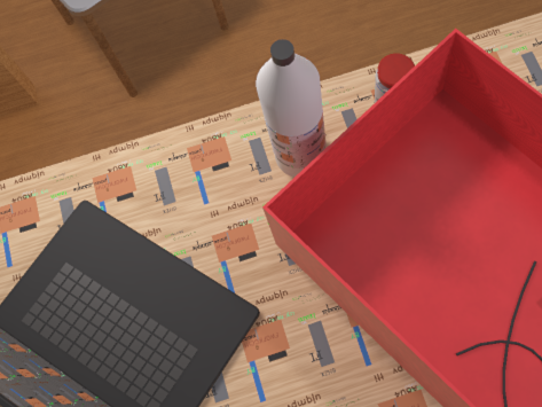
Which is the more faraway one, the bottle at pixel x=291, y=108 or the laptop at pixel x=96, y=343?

The laptop

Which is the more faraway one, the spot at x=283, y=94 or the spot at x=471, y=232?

The spot at x=471, y=232

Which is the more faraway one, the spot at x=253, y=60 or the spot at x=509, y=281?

The spot at x=253, y=60

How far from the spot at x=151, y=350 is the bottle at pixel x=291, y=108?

429 mm

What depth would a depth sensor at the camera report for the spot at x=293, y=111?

929 mm

